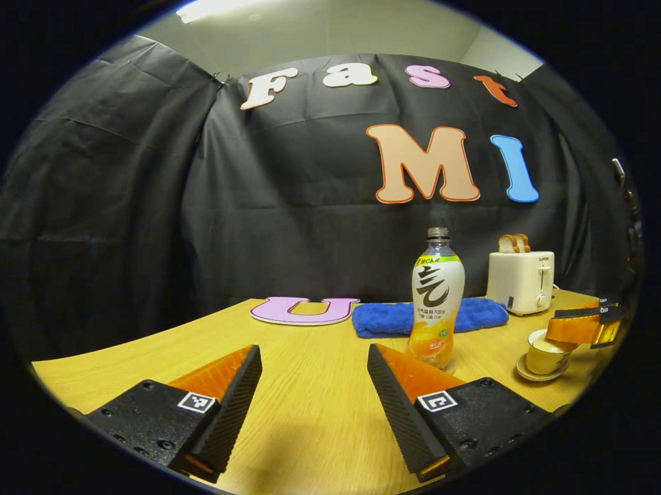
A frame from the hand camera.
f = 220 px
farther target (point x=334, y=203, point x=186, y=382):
Point x=334, y=203.
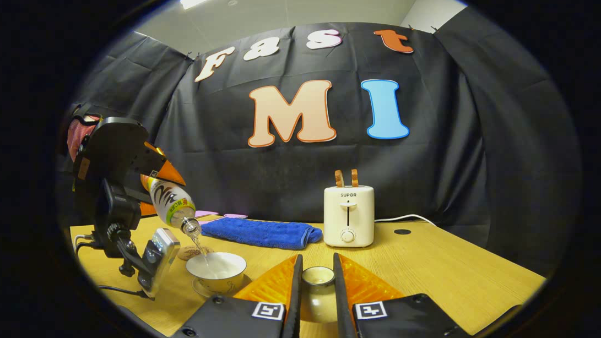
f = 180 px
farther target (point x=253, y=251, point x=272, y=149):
Point x=272, y=149.
